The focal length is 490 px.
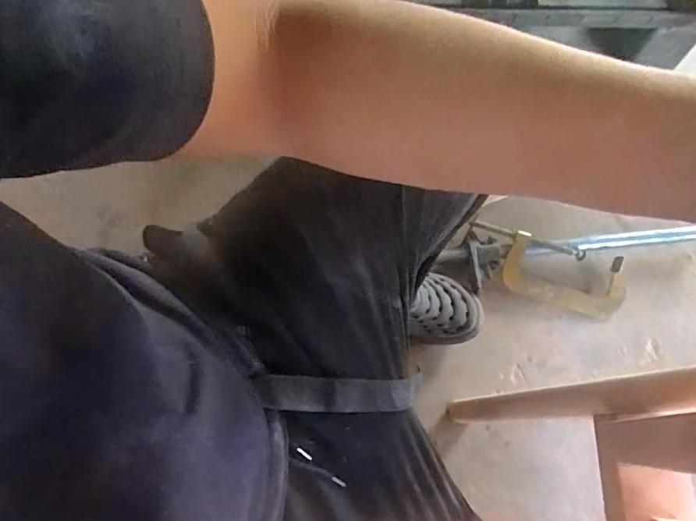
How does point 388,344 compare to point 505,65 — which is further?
point 388,344

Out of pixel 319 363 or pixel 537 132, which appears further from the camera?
pixel 319 363

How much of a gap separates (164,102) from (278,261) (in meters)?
0.21

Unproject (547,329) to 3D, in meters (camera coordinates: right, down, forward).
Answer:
(0.338, 0.117, 0.828)

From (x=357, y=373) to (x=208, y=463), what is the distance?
6.56 inches

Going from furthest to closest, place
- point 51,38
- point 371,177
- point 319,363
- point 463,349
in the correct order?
point 463,349
point 319,363
point 371,177
point 51,38

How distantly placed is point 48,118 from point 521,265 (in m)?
0.76

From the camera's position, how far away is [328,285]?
1.408 ft

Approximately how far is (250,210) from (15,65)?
263 mm

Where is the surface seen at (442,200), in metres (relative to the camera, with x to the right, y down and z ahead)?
(0.073, -0.047, 0.380)

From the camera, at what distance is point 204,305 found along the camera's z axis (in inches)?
16.93

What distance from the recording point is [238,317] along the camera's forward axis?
43.8cm

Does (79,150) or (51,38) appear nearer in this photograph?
(51,38)

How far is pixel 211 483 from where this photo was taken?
0.34m

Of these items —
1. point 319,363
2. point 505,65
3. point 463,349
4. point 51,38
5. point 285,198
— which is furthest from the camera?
point 463,349

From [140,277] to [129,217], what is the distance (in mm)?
556

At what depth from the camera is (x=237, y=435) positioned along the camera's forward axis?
0.38 meters

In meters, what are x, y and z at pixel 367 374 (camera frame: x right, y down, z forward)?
(0.018, 0.109, 0.465)

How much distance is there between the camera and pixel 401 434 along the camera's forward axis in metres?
0.49

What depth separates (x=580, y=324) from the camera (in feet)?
2.72

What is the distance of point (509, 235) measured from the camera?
32.86 inches

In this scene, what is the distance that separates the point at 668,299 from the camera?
848 mm
